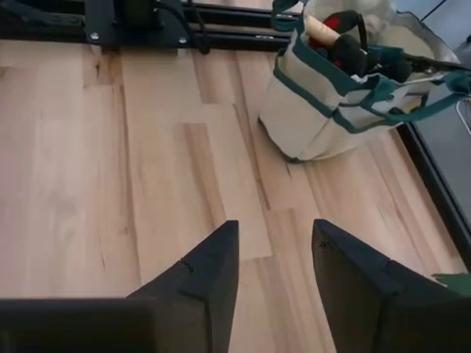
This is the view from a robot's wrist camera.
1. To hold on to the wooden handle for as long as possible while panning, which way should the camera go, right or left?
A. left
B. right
B
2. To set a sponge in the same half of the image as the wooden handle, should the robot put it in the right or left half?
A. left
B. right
B
